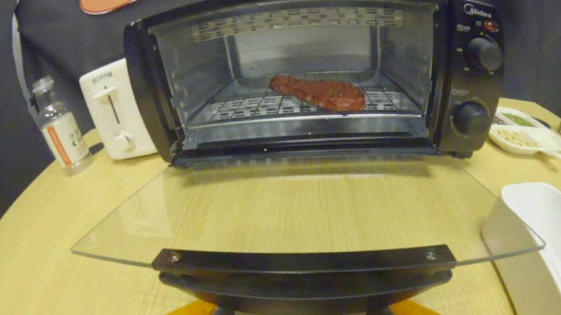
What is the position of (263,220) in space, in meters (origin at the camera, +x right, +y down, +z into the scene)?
(-0.014, 0.057, 0.208)

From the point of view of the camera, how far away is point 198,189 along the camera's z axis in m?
0.262

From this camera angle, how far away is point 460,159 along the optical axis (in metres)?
0.247

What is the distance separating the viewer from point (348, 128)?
26.5 cm

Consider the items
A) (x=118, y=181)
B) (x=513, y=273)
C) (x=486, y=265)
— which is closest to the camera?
(x=513, y=273)

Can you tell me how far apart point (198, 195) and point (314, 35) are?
1.030 ft

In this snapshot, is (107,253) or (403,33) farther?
(403,33)

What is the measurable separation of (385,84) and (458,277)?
306mm

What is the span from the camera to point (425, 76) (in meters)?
0.217

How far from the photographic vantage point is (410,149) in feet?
0.757

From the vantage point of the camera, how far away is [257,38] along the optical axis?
38.1 cm

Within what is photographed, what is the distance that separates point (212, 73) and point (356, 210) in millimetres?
277

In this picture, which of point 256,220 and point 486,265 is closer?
point 486,265

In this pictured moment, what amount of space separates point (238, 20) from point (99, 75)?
7.66 inches

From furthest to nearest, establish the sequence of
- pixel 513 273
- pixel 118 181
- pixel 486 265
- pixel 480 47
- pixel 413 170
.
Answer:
pixel 118 181 → pixel 413 170 → pixel 480 47 → pixel 486 265 → pixel 513 273

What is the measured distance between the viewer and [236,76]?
41.4cm

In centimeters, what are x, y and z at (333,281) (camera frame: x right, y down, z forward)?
(1.9, 5.2, 8.7)

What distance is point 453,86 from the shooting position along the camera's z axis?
7.54 inches

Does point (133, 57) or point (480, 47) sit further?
point (133, 57)

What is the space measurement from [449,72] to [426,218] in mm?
146

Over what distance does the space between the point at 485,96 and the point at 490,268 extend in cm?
17.5

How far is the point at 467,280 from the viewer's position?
12.3 cm

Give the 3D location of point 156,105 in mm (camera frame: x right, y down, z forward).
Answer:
(-121, -62, 237)
